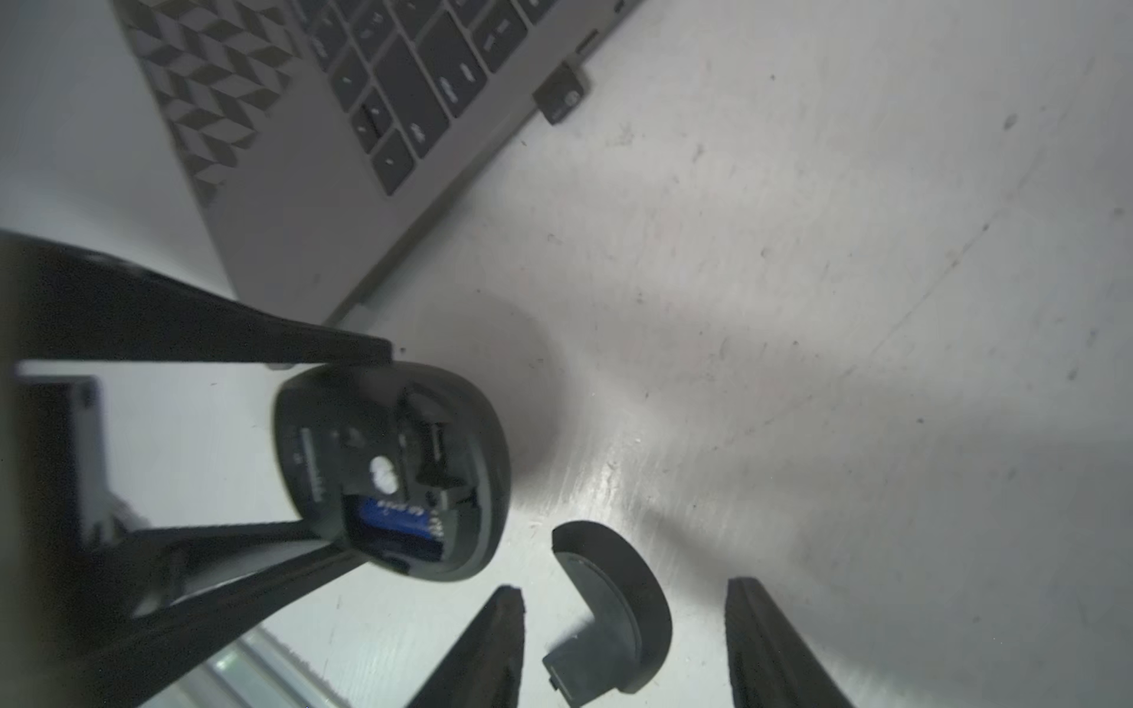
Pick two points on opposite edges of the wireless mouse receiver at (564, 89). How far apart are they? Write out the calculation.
Actual span ≈ 1.7 cm
Opposite edges: (540, 110), (583, 74)
Apparent span = √((583 - 540)² + (110 - 74)²) = 56 px
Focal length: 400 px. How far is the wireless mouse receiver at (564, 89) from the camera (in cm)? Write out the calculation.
Distance from the camera = focal length × actual span / apparent span = 400 × 1.7 / 56 = 12.1 cm
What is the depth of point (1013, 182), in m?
0.091
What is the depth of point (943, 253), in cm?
9.7
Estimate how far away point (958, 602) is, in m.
0.099
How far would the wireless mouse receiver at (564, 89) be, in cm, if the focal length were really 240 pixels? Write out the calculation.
Distance from the camera = focal length × actual span / apparent span = 240 × 1.7 / 56 = 7.3 cm
